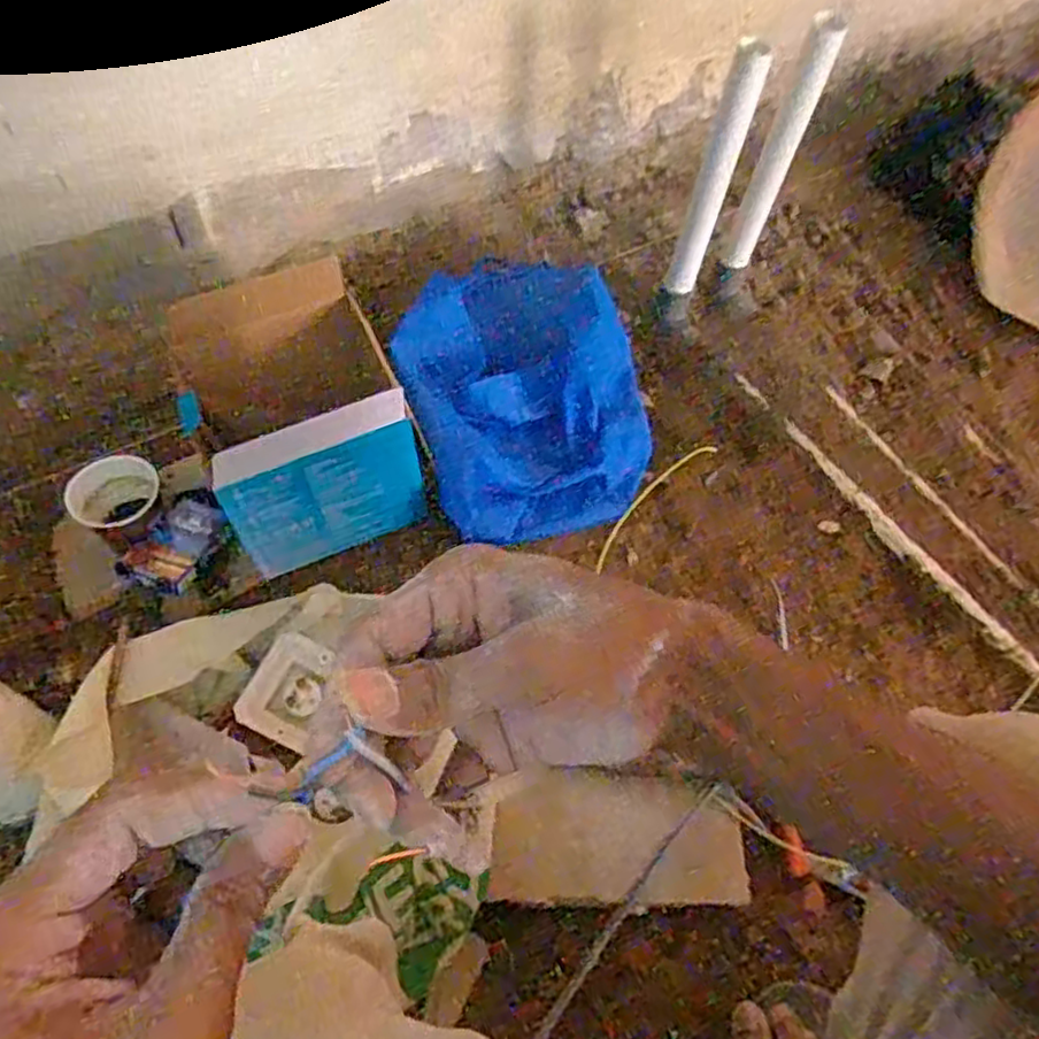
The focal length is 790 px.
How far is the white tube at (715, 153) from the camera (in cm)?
80.3
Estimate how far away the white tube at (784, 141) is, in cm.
81.6
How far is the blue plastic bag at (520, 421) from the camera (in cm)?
83.5
